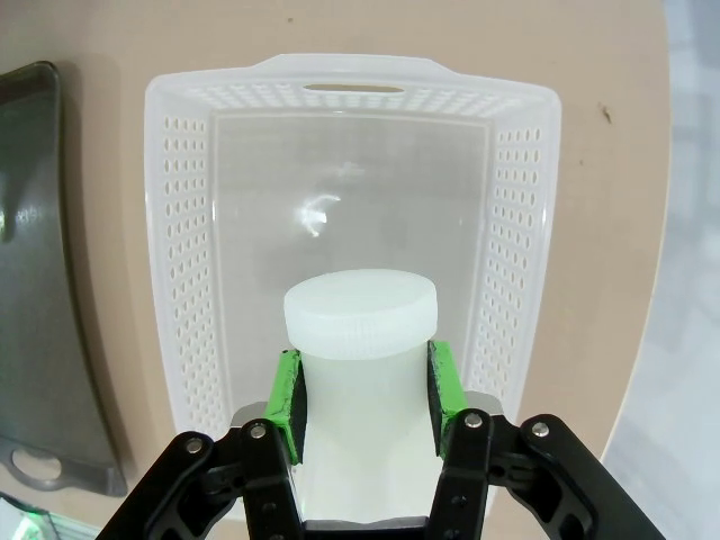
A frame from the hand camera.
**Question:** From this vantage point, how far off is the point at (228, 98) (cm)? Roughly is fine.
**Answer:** Estimated at 21 cm.

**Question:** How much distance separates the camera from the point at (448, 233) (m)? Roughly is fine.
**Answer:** 0.27 m or so.

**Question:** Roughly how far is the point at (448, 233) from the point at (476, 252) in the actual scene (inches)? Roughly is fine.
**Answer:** Somewhere around 1 in.

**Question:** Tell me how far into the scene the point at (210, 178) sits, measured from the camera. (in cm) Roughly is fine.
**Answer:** That's 25 cm.

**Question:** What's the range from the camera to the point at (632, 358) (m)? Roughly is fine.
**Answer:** Roughly 0.31 m.

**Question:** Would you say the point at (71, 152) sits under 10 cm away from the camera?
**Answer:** Nope

